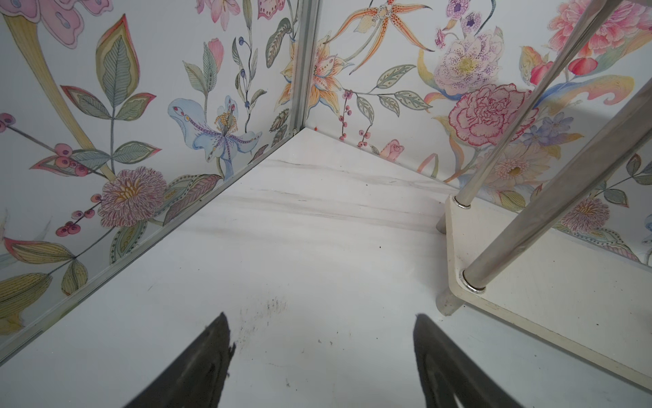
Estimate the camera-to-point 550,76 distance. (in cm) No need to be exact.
about 27 cm
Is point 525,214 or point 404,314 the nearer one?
point 525,214
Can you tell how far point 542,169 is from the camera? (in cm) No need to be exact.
about 52 cm
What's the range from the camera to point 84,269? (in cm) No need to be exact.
about 29 cm
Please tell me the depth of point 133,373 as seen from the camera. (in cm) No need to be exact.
about 21 cm
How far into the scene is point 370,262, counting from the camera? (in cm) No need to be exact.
about 35 cm
